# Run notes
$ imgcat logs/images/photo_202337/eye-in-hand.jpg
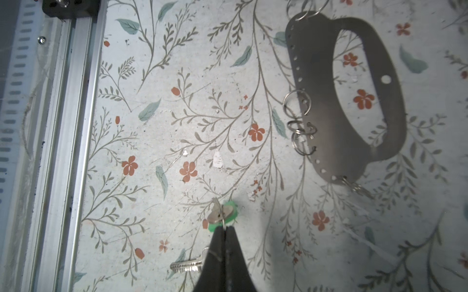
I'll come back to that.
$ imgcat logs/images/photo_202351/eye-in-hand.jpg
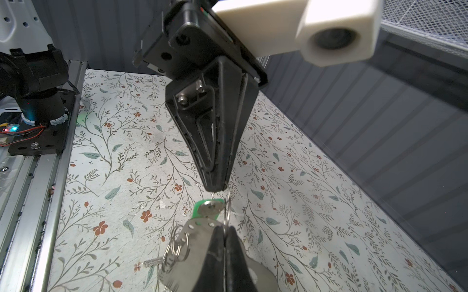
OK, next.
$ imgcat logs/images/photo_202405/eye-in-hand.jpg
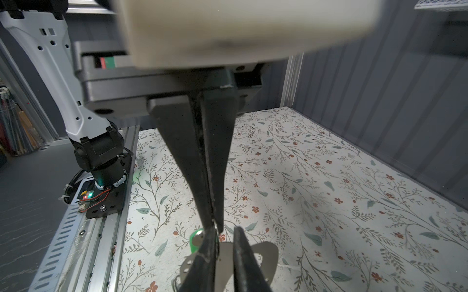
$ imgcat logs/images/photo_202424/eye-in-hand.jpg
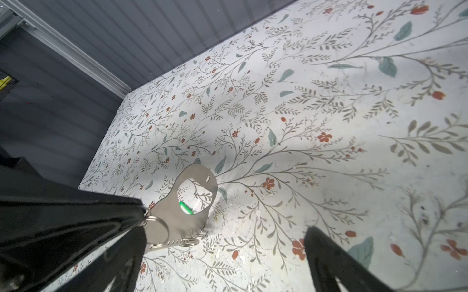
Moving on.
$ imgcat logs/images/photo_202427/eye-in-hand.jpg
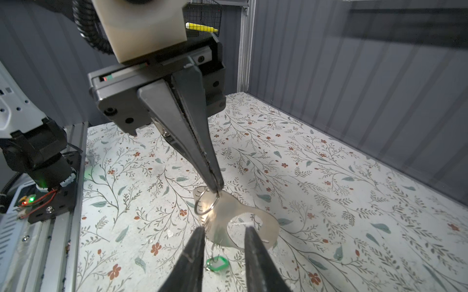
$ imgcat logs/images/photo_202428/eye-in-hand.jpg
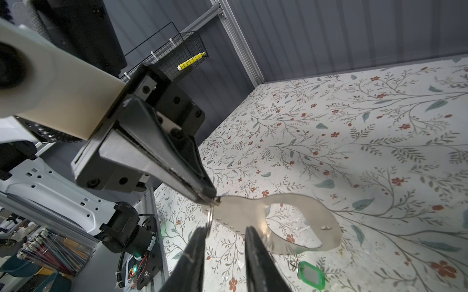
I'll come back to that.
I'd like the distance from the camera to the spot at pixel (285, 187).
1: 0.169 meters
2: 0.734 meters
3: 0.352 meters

3

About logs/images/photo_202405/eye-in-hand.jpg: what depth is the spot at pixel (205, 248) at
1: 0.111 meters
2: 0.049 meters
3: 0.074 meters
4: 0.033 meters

3

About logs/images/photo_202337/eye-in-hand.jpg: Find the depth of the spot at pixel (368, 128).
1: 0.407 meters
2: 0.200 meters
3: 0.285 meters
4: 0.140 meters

4

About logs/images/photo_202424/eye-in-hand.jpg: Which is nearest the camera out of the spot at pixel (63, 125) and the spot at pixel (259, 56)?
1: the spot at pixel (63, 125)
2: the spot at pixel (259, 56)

2

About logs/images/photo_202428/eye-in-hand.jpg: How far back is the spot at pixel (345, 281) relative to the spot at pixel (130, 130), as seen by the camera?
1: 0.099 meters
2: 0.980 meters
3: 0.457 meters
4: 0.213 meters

1

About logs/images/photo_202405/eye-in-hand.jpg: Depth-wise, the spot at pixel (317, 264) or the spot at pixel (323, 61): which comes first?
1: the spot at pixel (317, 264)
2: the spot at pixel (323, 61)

1

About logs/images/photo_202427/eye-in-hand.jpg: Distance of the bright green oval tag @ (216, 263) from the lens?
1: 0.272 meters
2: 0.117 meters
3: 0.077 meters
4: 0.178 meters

1

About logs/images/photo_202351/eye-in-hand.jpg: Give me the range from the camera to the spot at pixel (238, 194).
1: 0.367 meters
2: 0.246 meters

1

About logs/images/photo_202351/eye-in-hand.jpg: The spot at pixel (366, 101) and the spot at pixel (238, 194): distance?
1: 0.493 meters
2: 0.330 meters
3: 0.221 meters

1

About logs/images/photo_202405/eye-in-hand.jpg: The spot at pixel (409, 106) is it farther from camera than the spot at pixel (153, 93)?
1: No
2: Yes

2

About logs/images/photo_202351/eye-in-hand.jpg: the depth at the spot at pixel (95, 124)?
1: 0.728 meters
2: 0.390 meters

2

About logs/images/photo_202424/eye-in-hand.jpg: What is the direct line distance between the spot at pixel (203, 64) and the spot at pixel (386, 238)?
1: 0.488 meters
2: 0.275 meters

1

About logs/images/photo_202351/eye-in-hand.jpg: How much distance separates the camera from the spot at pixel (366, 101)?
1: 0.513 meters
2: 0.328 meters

1

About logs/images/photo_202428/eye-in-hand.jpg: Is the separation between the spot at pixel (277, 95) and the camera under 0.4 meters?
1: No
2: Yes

1

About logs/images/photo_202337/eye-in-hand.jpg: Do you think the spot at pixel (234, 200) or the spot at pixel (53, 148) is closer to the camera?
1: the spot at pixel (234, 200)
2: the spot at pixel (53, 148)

1

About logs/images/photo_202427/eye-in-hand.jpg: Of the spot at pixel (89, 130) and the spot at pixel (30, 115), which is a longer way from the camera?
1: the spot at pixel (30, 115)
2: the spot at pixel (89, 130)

2

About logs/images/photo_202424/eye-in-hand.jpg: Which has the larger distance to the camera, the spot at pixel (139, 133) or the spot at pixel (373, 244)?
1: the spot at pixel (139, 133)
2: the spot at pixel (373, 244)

1

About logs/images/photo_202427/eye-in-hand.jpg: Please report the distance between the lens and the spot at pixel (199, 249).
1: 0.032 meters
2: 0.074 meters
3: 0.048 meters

2

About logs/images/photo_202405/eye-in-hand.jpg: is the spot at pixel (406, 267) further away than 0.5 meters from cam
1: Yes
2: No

2

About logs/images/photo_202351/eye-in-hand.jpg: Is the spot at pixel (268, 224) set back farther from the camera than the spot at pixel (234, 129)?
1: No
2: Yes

2

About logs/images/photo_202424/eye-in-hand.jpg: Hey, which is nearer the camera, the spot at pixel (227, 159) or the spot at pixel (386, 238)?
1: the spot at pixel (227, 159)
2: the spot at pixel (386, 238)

2

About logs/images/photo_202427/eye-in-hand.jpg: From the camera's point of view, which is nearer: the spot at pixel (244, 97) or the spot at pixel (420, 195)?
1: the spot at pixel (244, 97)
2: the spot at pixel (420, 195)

2

